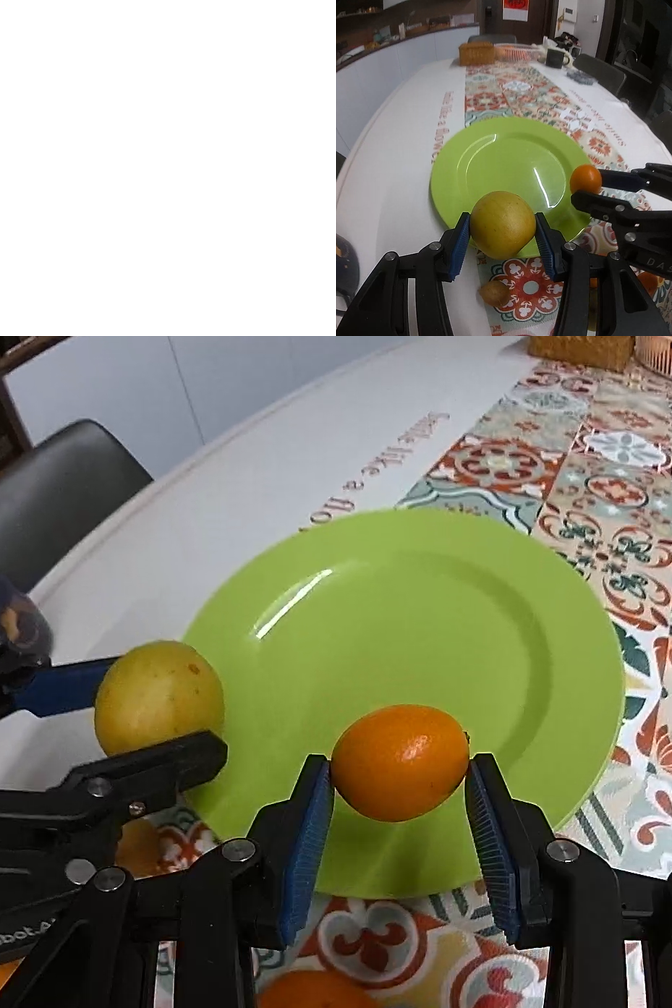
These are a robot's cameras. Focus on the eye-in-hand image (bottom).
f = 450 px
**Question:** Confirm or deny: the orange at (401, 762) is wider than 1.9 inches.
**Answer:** No

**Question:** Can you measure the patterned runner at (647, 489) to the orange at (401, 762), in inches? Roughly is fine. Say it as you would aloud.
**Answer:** Thirteen inches

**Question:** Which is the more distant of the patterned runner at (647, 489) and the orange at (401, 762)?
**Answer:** The patterned runner

